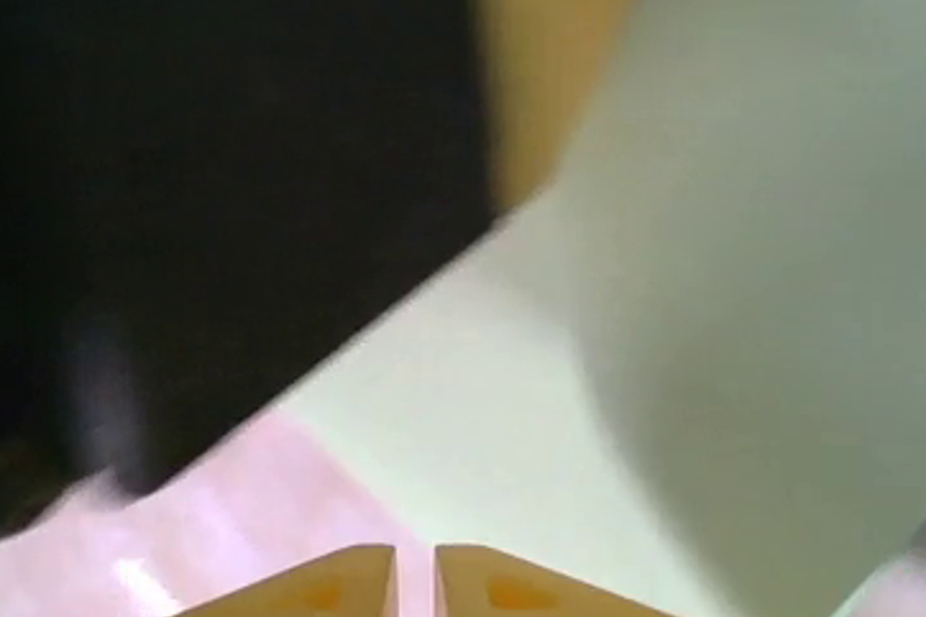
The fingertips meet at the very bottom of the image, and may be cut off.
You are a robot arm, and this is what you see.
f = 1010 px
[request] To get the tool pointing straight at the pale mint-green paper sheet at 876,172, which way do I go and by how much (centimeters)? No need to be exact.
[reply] Right 4 centimetres and up 4 centimetres.
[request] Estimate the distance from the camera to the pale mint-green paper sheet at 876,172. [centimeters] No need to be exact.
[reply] About 9 centimetres.
